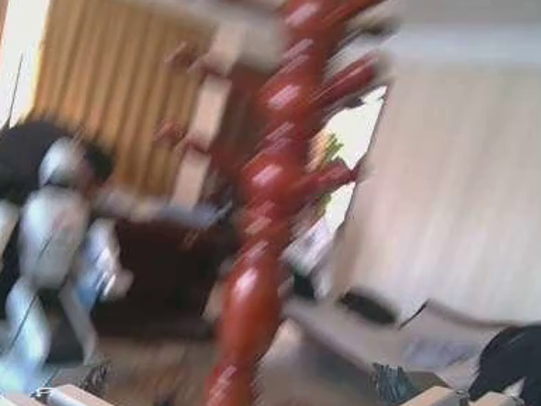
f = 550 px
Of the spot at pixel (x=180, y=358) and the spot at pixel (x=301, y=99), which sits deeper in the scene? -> The spot at pixel (x=180, y=358) is the farther one.
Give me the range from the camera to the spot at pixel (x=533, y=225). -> 3.50 metres or so.
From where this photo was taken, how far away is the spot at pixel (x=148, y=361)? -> Looks like 3.00 metres.
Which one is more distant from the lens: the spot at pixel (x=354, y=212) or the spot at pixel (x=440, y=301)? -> The farther one is the spot at pixel (x=354, y=212).
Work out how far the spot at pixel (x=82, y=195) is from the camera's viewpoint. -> 2.43 metres, roughly.
